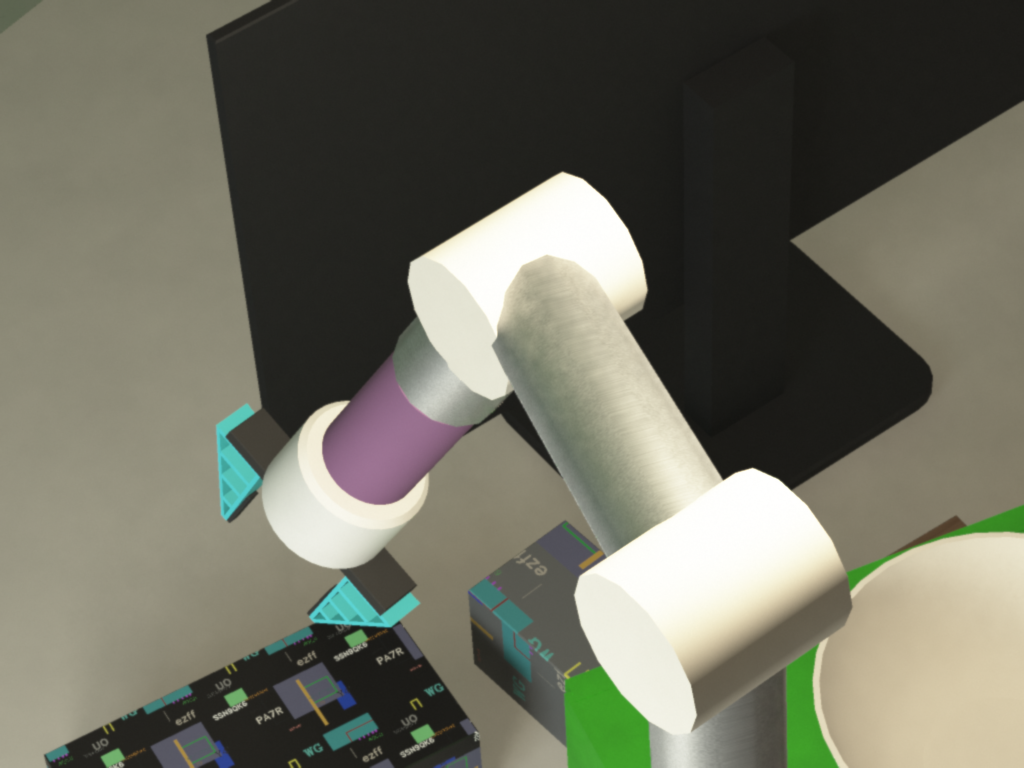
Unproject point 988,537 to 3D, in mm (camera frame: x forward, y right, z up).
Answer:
(1628, 229, -74)

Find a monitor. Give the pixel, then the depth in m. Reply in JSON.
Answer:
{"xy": [653, 132], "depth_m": 1.800}

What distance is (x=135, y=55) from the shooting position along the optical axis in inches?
87.44

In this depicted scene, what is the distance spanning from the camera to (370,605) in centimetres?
141.8

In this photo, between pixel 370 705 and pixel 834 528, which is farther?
pixel 834 528

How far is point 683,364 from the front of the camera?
2.015 metres

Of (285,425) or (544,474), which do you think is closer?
(285,425)

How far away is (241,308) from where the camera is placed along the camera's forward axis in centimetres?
207.2

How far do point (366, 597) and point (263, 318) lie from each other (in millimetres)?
307

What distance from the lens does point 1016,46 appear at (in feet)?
6.474

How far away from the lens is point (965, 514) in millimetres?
1946

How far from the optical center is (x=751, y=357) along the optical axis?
1.950 meters

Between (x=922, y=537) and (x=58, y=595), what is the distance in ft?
1.613

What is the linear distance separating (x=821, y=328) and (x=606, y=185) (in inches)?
10.76

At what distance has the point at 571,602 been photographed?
183.0cm

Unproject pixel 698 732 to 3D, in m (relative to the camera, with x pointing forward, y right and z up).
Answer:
(1.120, 0.062, -0.115)

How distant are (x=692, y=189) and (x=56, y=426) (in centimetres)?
43.0

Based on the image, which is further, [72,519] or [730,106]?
[72,519]
